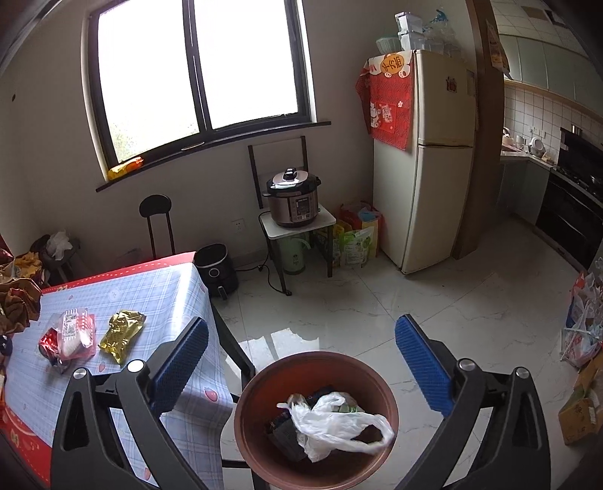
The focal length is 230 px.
After a horizontal flip of this frame, like a selfie preview, where would the gold wrapper at column 126, row 323 appear: left or right?
Right.
After spinning the image a half circle, would the gold wrapper at column 126, row 323 lie right or left of centre?
Right.
